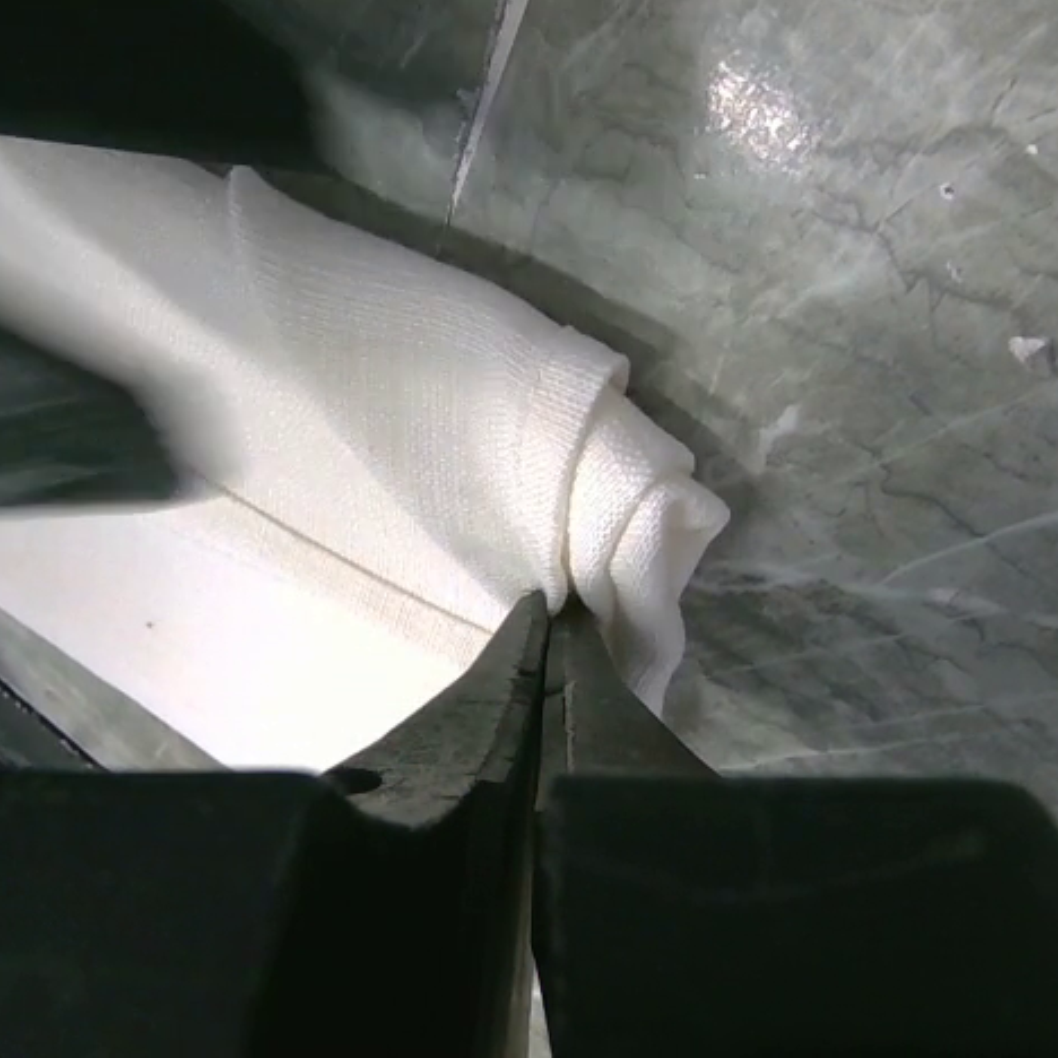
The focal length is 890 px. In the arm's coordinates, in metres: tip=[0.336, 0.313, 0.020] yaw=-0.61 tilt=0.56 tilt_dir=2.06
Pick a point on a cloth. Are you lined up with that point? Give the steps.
Cloth: at (419, 453)
Where the gripper would land: (572, 597)
Error right in the picture: about -0.017 m
Error up in the picture: about 0.032 m
Picture right, in the arm's axes = (cos(yaw), sin(yaw)) = (cos(-0.61), sin(-0.61)) = (0.820, -0.573)
Picture up, in the arm's axes = (-sin(yaw), cos(yaw)) = (0.573, 0.820)
Move = error right * picture right + error up * picture up = -0.017 * (0.820, -0.573) + 0.032 * (0.573, 0.820) = (0.004, 0.036) m
New position = tip + move = (0.336, 0.313) + (0.004, 0.036) = (0.340, 0.349) m
Distance to move = sqrt(0.004^2 + 0.036^2) = 0.036 m
Lined up (within 0.02 m)? 0.036 >= 0.02, so no
